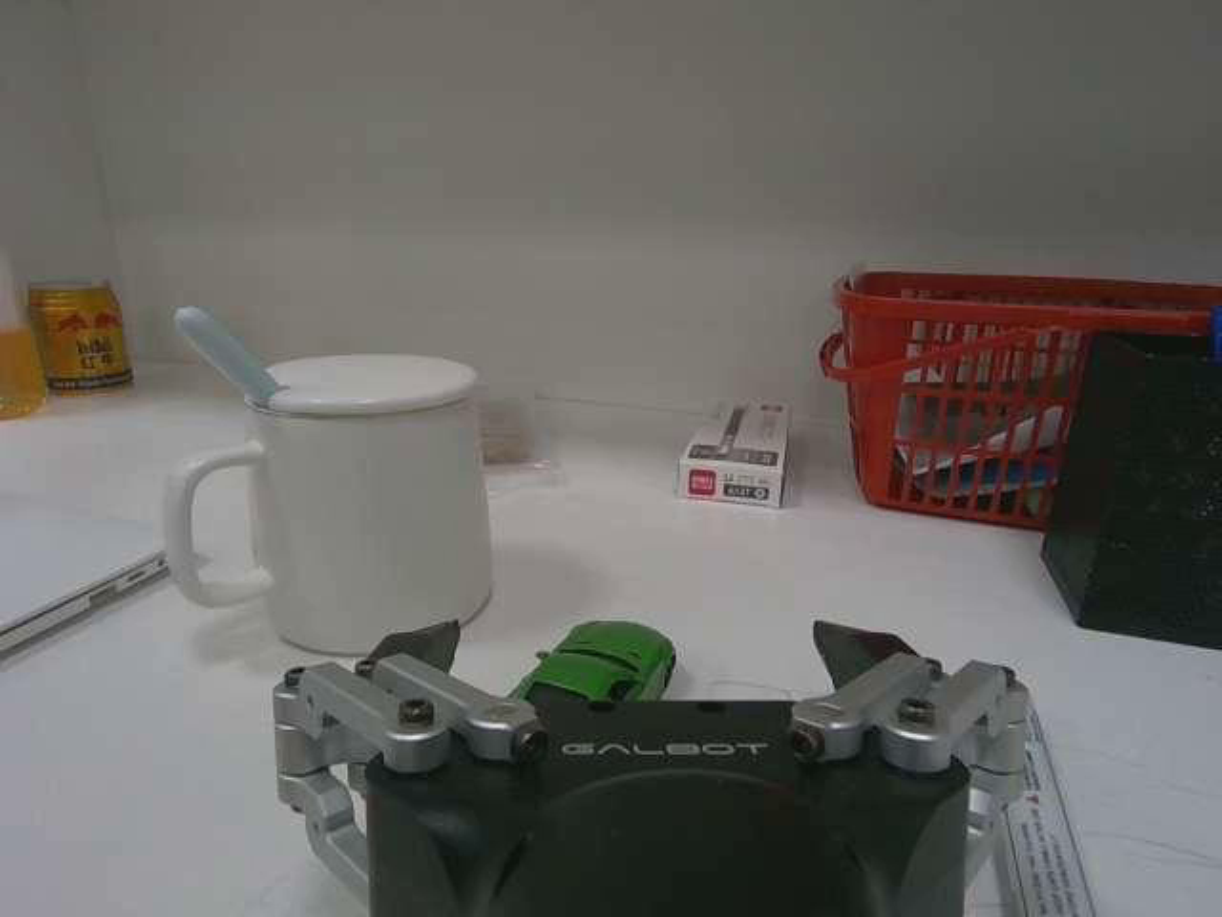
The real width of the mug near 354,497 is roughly 10.9 cm.
